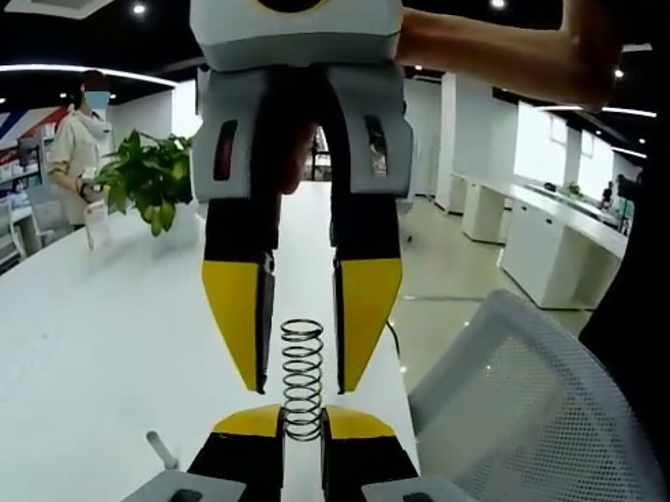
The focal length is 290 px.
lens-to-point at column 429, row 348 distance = 1.61 meters
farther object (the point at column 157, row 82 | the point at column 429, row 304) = the point at column 157, row 82
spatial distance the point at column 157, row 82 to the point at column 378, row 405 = 6.83 meters
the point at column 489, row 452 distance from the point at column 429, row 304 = 1.96 meters
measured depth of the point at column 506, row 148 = 4.75 meters
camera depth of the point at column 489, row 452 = 0.21 meters
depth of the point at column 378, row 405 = 0.30 meters
